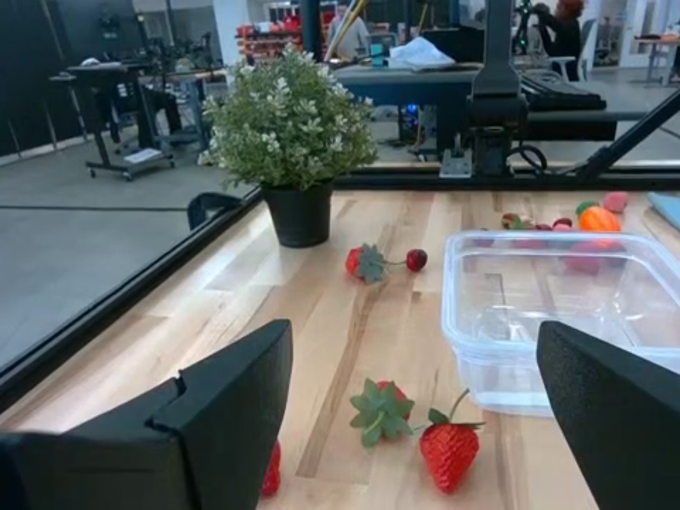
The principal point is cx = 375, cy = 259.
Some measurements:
Q1. Position of the potted plant w.r.t. the fingertips, camera axes x right, y down, z forward, in centimeters.
A1. (-9.6, -14.1, 35.8)

